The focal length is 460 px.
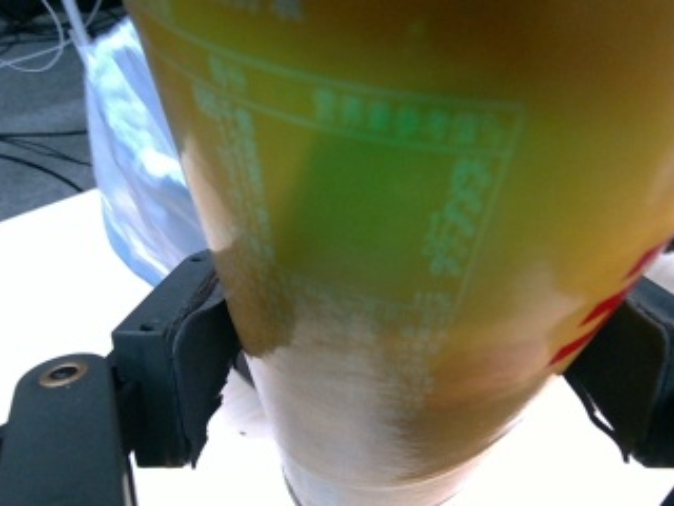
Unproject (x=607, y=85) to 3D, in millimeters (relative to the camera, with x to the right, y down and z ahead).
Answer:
(20, -12, 33)

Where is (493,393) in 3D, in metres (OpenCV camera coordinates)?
(0.023, 0.020, 0.066)

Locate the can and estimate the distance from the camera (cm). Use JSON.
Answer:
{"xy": [418, 243], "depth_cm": 4.4}

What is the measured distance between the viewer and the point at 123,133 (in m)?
0.210

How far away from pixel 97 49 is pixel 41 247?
0.327 metres

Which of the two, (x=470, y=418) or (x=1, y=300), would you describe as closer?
(x=470, y=418)

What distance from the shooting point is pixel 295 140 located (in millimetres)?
40

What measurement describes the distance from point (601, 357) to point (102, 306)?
18.42 inches

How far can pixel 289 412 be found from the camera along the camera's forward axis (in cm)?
8.1

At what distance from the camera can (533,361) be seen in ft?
0.201

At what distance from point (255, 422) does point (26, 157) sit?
4.885 feet

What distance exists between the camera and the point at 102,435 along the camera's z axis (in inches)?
2.14

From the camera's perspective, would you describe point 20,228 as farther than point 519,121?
Yes

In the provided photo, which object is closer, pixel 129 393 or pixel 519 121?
pixel 519 121

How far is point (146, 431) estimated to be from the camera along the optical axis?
0.072m

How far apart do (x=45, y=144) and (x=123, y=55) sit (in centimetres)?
154.5

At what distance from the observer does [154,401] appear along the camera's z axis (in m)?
0.070

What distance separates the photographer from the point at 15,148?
59.20 inches
